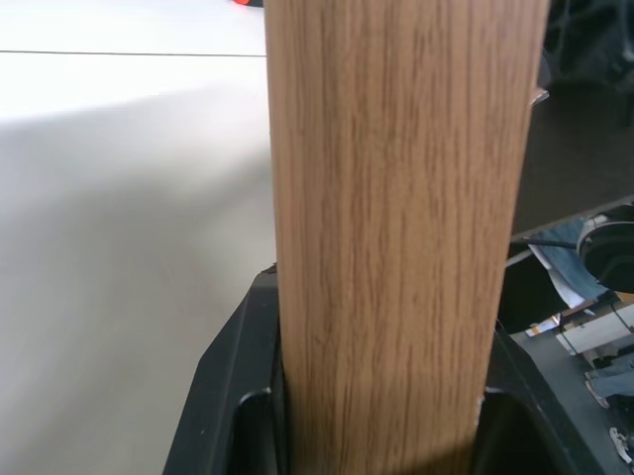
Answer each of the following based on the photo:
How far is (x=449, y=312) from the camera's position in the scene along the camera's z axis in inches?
2.24

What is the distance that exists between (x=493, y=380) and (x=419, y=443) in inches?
0.61

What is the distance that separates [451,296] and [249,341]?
34mm

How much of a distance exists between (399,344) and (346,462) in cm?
2.2

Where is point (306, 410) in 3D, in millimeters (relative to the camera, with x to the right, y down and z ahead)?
(-2, 27, 61)

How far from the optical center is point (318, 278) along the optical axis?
5.6cm

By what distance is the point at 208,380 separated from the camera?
60 mm

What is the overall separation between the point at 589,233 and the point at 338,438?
0.33 meters

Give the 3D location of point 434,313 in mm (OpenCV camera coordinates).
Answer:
(17, 11, 57)

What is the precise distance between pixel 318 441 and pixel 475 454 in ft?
0.08

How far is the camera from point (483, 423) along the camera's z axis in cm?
6.2

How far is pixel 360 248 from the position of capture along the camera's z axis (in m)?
0.06

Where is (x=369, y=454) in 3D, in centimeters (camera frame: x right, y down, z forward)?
(0.8, 3.4, 6.1)

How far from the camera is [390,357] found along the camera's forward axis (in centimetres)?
5.7

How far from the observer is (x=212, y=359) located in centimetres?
6.4

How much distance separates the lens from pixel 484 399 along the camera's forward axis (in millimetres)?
61

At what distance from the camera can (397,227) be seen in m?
0.06
